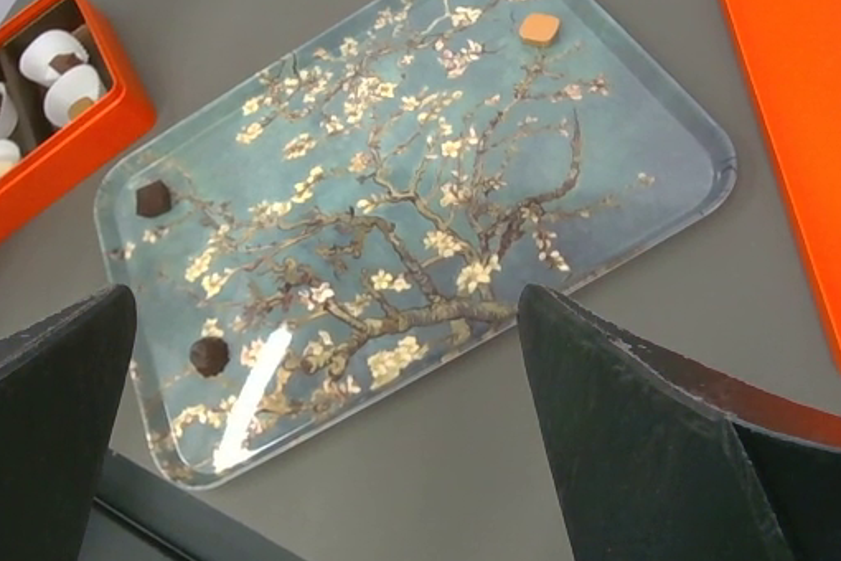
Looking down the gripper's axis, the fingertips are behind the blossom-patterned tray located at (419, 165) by 0.26 m.
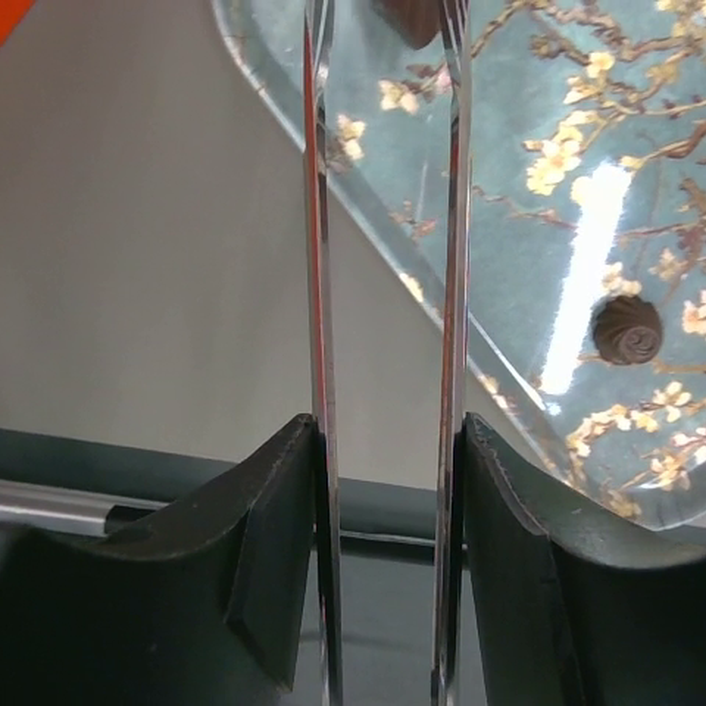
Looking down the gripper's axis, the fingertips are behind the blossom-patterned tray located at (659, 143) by 0.12 m.
